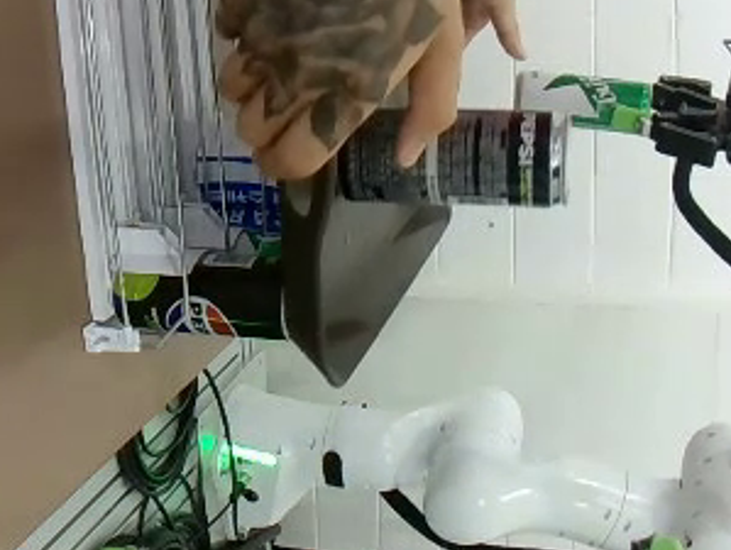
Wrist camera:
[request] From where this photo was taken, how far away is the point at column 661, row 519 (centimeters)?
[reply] 99
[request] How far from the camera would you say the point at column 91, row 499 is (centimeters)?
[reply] 86
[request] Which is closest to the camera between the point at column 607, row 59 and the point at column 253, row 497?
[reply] point at column 253, row 497
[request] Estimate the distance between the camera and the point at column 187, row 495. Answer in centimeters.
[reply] 107
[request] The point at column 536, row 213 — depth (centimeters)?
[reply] 208
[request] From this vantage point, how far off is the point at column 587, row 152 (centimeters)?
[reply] 201
